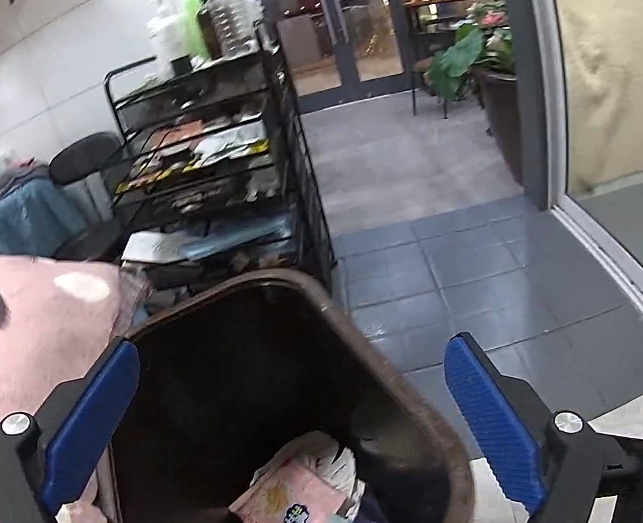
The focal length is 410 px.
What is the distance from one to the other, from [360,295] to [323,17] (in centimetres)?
345.0

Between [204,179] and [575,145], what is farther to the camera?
[575,145]

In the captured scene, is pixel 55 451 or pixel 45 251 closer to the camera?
pixel 55 451

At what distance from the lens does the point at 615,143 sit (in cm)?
121.6

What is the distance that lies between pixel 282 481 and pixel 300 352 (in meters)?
0.175

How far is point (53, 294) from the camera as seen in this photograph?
0.350 m

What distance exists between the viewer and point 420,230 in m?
1.612

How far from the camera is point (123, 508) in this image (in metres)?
0.208

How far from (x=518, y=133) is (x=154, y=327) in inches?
68.99

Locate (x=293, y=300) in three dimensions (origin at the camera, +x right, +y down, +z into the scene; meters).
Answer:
(-0.024, 0.034, 0.352)

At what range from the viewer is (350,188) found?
2271mm

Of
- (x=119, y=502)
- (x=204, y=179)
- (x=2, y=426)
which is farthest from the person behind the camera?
(x=204, y=179)

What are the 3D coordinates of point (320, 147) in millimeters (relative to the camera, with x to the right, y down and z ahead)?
(-2, -868, 3027)

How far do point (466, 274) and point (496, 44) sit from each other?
4.026 ft

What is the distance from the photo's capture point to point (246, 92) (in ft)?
2.372

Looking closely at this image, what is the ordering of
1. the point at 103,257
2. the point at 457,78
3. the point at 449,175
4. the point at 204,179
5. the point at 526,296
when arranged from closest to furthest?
the point at 204,179, the point at 103,257, the point at 526,296, the point at 457,78, the point at 449,175

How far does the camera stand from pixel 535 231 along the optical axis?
53.90 inches

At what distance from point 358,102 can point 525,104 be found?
2.930 m

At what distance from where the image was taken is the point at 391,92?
4.011 m

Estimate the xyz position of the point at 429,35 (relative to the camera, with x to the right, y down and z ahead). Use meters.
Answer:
(1.047, -2.072, 3.281)

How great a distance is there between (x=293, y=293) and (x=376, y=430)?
0.136 m

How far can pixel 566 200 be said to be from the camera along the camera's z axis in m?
1.323

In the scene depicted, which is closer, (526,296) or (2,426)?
(2,426)
